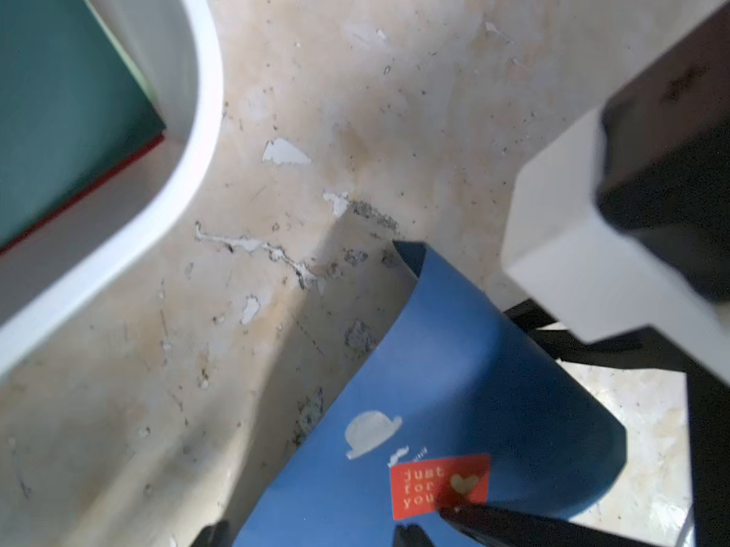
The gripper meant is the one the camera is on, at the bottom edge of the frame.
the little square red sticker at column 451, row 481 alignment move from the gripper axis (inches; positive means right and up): (1.9, -1.2)
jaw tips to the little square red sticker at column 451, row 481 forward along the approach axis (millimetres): 45
